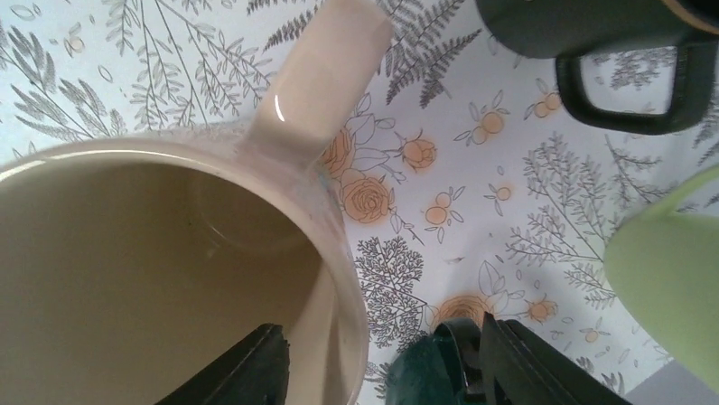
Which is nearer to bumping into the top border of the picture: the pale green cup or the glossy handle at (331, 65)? the glossy handle
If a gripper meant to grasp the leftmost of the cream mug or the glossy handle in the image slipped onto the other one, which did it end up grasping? the glossy handle
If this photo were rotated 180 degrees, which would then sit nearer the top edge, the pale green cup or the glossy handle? the pale green cup
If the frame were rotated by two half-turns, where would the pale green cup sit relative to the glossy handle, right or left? right
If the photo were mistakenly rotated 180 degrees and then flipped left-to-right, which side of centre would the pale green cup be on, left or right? right
